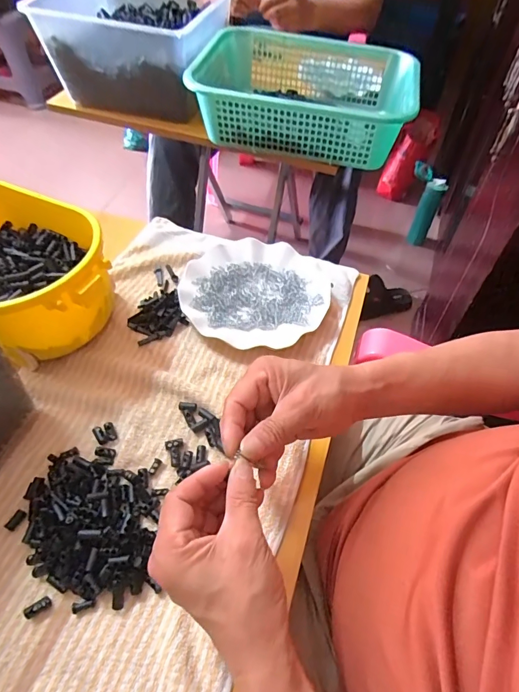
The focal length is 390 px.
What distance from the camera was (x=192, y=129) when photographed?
83.5 centimetres

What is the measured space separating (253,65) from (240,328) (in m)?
0.709

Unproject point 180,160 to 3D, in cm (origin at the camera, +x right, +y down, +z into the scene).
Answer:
(-20.6, -47.9, 115.7)

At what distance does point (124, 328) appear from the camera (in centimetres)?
48.9

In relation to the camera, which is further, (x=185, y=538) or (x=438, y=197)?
(x=438, y=197)

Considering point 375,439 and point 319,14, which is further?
point 319,14

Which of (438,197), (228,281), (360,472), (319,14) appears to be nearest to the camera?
(360,472)

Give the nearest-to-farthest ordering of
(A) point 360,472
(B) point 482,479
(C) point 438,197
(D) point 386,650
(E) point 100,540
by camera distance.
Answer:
(D) point 386,650 → (B) point 482,479 → (E) point 100,540 → (A) point 360,472 → (C) point 438,197

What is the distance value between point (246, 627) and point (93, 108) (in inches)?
37.74

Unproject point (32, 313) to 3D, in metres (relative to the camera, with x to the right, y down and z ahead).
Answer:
(-0.208, -0.025, 0.383)

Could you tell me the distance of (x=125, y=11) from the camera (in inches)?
37.72

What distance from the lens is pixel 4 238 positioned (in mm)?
499

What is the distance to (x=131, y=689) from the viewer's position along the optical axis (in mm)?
261

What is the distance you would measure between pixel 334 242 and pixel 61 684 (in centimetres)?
104.8

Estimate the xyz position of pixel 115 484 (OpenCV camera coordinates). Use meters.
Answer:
(-0.134, 0.133, 0.358)

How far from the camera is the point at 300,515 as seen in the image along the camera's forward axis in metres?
0.365

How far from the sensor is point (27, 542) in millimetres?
327

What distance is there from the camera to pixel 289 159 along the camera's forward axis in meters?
0.776

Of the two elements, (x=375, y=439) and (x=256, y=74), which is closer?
(x=375, y=439)

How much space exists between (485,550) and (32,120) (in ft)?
8.754

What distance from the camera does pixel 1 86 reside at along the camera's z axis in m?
2.115

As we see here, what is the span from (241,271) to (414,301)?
896 mm

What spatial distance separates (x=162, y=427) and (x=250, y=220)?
48.89 inches
